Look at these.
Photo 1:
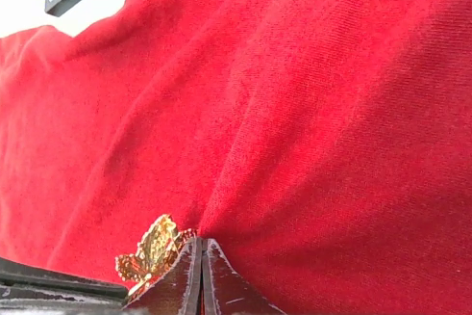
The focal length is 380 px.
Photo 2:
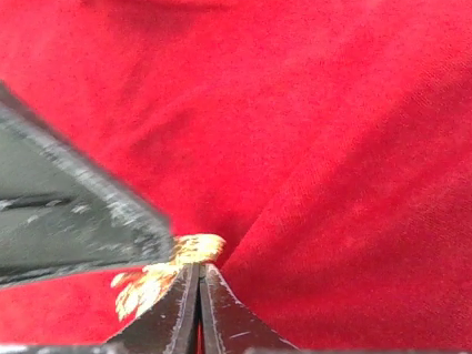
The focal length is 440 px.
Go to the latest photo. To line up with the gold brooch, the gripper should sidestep left.
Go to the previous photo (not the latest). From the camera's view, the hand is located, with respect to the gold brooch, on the right.
